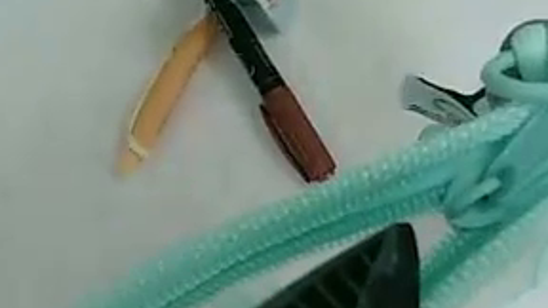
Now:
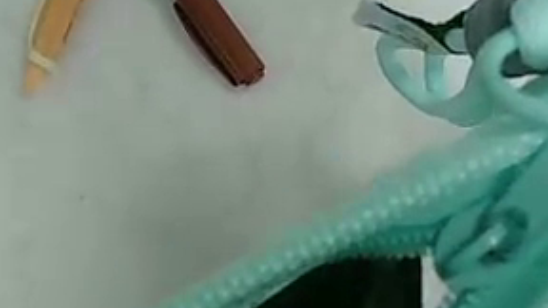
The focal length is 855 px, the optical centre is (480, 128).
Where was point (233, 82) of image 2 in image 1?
[306, 179]
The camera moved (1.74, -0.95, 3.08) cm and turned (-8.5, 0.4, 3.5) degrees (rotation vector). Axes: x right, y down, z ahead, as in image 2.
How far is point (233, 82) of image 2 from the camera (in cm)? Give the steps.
Match in image 1: (306, 179)
Lens distortion: small
Without the rotation = (306, 179) rotated by (8.5, -0.4, -3.5) degrees = (299, 63)
Disparity in x = 299 - 233 = 66 px
Pixels from centre = 299 - 480 = -181 px
Depth = (focal length · move right - pixels from centre · move ahead) / disparity = (855 · 1.74 - (-181) · 3.08) / 66 = (1487.7 - (-557.48)) / 66 = 2045.18 / 66 = 31.0 cm
